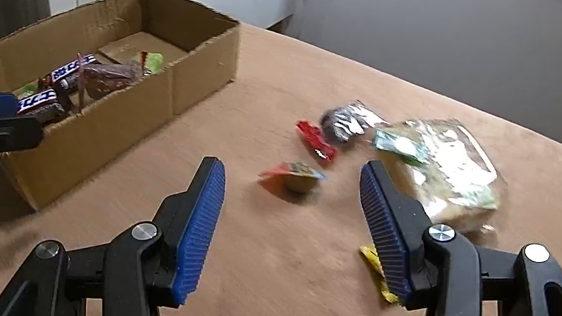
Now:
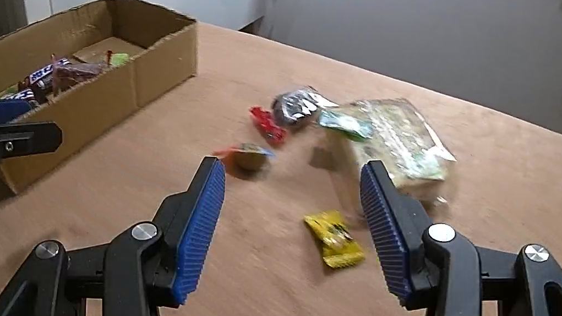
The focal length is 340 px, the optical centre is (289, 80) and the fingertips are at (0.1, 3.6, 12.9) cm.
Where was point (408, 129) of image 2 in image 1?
[462, 154]
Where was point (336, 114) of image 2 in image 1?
[391, 135]
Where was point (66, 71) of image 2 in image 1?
[94, 72]
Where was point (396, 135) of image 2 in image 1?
[451, 160]
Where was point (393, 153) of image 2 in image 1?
[449, 180]
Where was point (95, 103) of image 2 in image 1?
[128, 111]
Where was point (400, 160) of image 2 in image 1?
[456, 188]
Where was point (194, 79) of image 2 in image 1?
[232, 85]
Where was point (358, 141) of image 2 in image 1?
[414, 165]
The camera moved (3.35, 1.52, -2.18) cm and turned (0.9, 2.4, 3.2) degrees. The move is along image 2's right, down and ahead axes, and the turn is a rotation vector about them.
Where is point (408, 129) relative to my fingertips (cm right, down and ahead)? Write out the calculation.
Match in image 1: (462, 154)
Lens distortion: too large to triangulate
Estimated depth ≈ 27.1 cm
Right of the camera ≈ 9.9 cm
Down from the camera ≈ 4.1 cm
Offset = (right, down, depth) - fingertips = (9.9, 4.1, 27.1) - (0.1, 3.6, 12.9) = (9.8, 0.5, 14.2) cm
Between the fingers? no
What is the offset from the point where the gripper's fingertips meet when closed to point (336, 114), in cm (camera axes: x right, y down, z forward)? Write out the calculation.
Match in image 1: (391, 135)
Lens distortion: too large to triangulate
Estimated depth ≈ 28.6 cm
Right of the camera = (x - centre x) * depth / focal length = (336 - 289) * 28.6 / 340 = 4.0 cm
Down from the camera = (y - centre y) * depth / focal length = (114 - 80) * 28.6 / 340 = 2.9 cm
Offset = (right, down, depth) - fingertips = (4.0, 2.9, 28.6) - (0.1, 3.6, 12.9) = (3.9, -0.7, 15.7) cm
Between the fingers? no
